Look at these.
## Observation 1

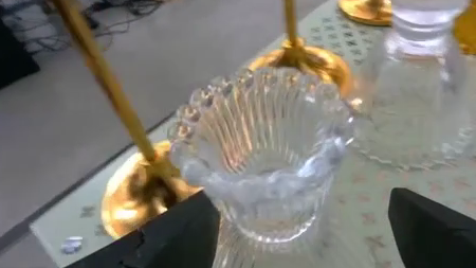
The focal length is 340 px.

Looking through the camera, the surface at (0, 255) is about 146 cm away.
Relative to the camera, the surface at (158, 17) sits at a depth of 265 cm.
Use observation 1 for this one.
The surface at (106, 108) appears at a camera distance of 199 cm.
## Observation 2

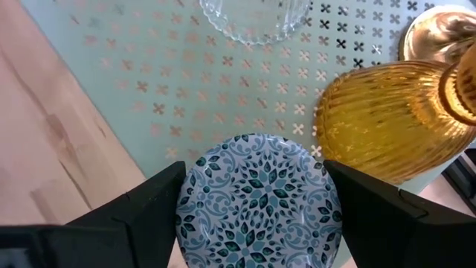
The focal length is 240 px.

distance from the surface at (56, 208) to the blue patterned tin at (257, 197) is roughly 27 cm
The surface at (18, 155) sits 27 cm from the camera.
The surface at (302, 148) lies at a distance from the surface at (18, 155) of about 32 cm.
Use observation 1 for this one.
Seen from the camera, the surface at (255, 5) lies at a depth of 251 cm.
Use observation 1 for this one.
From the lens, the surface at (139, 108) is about 193 cm away.
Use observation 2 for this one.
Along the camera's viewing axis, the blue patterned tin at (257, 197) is 9 cm out.
